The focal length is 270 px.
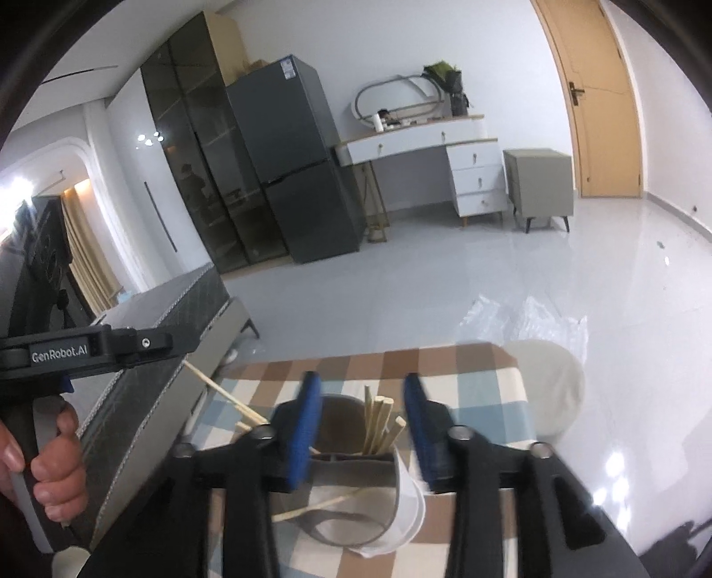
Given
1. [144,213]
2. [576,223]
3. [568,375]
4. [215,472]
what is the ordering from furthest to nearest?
[144,213], [576,223], [568,375], [215,472]

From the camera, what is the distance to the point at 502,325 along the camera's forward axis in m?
0.888

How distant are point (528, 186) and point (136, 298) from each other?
237.8 cm

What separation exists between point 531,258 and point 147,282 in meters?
3.074

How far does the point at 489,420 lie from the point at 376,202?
6.395 feet

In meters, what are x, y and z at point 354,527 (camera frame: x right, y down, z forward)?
(-0.007, 0.182, 0.175)

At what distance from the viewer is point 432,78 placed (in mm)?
1329

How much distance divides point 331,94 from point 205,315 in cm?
175.7

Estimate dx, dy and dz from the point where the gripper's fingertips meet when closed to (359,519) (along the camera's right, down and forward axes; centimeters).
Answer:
(-0.4, 13.6, 4.8)

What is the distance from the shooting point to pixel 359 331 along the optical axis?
113.8 cm

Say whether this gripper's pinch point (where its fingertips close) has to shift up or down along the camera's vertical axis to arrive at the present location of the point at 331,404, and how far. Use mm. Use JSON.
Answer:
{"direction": "down", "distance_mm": 41}

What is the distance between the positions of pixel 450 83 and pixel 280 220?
1.500m

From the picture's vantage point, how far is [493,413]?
12.78 inches

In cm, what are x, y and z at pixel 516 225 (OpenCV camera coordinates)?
(99.4, -54.2, 151.8)

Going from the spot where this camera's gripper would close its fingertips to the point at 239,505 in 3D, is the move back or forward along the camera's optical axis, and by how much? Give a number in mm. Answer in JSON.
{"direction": "back", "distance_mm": 82}

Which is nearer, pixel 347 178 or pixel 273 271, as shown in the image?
pixel 347 178

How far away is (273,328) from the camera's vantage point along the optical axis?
4.387ft

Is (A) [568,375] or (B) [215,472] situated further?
(A) [568,375]

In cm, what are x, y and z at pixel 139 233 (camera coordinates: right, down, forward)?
(-215.8, -73.4, 192.6)

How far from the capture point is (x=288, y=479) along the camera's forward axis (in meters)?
0.063

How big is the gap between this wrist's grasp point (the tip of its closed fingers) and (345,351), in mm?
937

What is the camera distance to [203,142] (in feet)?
4.870

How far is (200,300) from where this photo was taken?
0.982 meters

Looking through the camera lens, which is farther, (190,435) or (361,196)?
(361,196)

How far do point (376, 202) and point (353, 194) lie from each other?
0.250 meters

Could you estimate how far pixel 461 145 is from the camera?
1325mm

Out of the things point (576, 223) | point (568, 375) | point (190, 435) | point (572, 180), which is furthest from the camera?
point (576, 223)
